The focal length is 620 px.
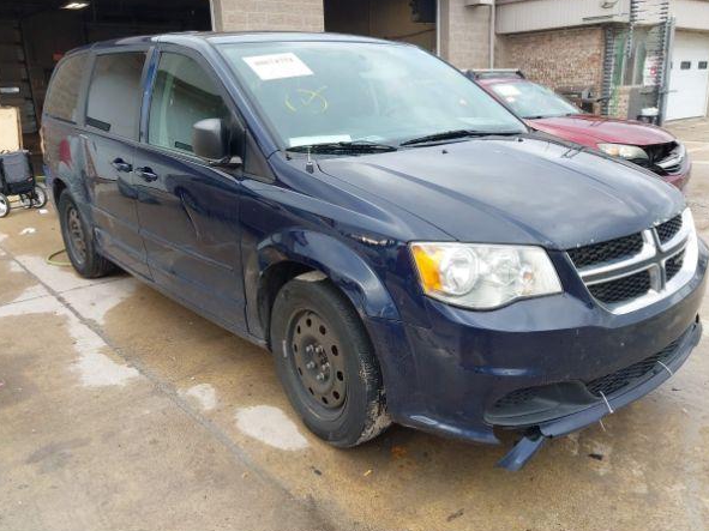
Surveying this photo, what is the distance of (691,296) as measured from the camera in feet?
8.36

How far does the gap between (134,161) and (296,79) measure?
1211 millimetres

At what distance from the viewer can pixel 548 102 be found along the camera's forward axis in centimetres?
785

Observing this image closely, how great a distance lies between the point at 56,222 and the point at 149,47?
432cm

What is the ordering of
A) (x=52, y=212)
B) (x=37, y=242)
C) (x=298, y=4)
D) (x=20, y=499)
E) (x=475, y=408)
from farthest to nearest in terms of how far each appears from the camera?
(x=298, y=4)
(x=52, y=212)
(x=37, y=242)
(x=20, y=499)
(x=475, y=408)

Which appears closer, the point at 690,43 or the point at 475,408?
the point at 475,408

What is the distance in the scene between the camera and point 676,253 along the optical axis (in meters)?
2.56

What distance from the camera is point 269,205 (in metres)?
2.67

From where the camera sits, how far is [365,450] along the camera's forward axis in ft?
9.07

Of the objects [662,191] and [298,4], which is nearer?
[662,191]

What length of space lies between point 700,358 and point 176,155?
10.3 ft

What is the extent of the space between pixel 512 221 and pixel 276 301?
1.14 meters

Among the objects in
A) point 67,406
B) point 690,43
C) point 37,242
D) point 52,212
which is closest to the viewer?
point 67,406

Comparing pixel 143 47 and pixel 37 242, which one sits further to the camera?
pixel 37 242

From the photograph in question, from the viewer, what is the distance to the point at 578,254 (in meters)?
2.19

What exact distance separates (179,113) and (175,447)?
1.75m

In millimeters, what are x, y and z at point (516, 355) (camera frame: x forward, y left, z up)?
(2064, -543, -302)

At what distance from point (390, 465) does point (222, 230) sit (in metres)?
1.35

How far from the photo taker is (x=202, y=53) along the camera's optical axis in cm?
315

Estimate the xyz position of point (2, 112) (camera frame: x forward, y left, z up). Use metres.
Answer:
(8.57, 4.88, 2.13)

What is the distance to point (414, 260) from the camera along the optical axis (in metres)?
2.14

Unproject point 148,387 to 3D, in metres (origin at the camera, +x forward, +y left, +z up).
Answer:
(3.38, 1.13, -0.67)

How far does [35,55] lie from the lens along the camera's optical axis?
1951 centimetres
